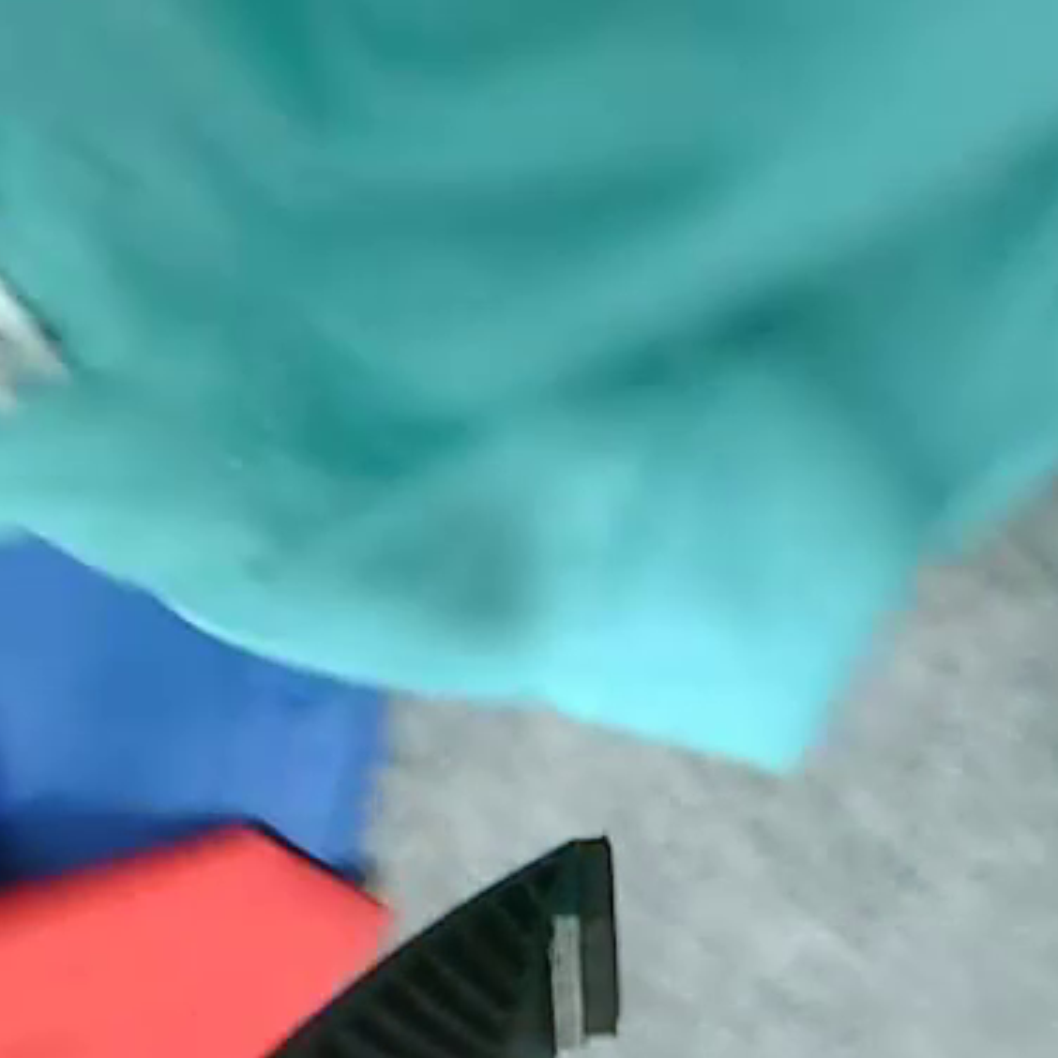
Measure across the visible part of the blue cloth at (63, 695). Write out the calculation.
True size ≈ 4.2 cm
Edge pixels: (6, 877), (102, 576)
Size in the image = √((102 - 6)² + (877 - 576)²) = 316 px
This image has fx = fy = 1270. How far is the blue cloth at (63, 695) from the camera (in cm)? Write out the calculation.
Depth = focal length × true size / size in the image = 1270 × 4.2 / 316 = 16.9 cm
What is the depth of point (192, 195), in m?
0.145
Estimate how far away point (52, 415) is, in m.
0.146
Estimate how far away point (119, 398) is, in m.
0.148
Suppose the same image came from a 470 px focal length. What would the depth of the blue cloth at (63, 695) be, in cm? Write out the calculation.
Depth = focal length × true size / size in the image = 470 × 4.2 / 316 = 6.2 cm
